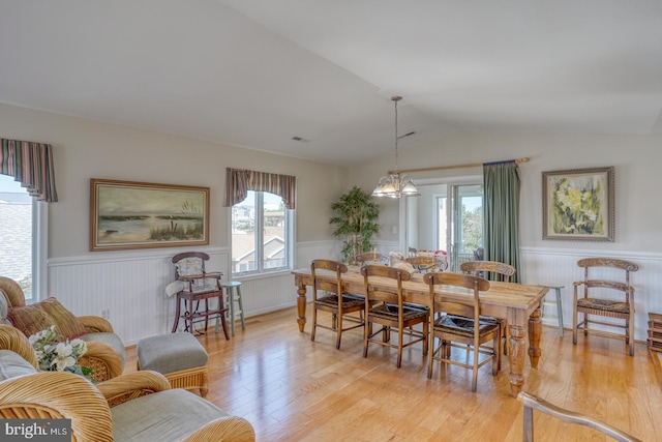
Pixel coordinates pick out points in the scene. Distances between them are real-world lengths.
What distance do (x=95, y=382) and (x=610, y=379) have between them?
13.5ft

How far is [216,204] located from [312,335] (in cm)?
219

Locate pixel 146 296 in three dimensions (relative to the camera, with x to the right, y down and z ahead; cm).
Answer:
(-217, 89, 407)

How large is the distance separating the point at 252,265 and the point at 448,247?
313 cm

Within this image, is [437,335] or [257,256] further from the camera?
[257,256]

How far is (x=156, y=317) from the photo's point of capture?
4.16 metres

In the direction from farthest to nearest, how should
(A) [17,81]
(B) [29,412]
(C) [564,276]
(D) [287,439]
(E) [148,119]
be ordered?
(C) [564,276], (E) [148,119], (A) [17,81], (D) [287,439], (B) [29,412]

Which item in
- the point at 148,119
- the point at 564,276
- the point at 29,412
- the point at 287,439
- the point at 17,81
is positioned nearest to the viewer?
the point at 29,412

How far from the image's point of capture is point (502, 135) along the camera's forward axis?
5.07 meters

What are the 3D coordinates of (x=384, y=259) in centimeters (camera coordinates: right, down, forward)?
(74, 53, 484)

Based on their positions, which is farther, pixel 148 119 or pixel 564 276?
pixel 564 276

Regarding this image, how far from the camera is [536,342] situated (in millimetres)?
3209

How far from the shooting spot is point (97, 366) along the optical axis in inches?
88.1

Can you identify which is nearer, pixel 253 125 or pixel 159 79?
pixel 159 79

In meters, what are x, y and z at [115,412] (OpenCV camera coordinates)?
(-1.05, 0.93, 1.69)

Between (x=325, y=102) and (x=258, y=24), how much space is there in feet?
4.88

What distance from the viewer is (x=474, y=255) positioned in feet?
17.6

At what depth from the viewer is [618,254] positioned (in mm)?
4289

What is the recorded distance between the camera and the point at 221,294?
4.23m

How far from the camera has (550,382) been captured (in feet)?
9.99

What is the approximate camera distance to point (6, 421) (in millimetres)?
1013

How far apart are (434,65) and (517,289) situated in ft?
7.02

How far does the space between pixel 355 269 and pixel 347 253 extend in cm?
212
